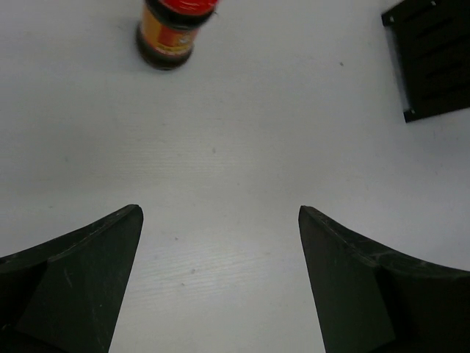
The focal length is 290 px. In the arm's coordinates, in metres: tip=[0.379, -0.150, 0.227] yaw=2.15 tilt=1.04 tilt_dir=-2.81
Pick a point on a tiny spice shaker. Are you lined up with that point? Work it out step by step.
Tiny spice shaker: at (170, 25)
Where the gripper would land if lowered straight down: (158, 210)
Offset right in the image ~ -0.012 m, ignoring height (the point only appears right of the landing spot because of the viewpoint)
Offset up in the image ~ 0.159 m
Image right, in the arm's axes = (cos(yaw), sin(yaw)) = (cos(2.15), sin(2.15)) = (-0.547, 0.837)
Image up, in the arm's axes = (-sin(yaw), cos(yaw)) = (-0.837, -0.547)
Move = offset right * image right + offset up * image up = -0.012 * (-0.547, 0.837) + 0.159 * (-0.837, -0.547) = (-0.127, -0.097) m
Target = tip + move = (0.379, -0.150) + (-0.127, -0.097) = (0.252, -0.247) m
Length of the move = sqrt((-0.127)**2 + (-0.097)**2) = 0.160 m
Lined up (within 0.02 m)? 0.160 >= 0.02, so no
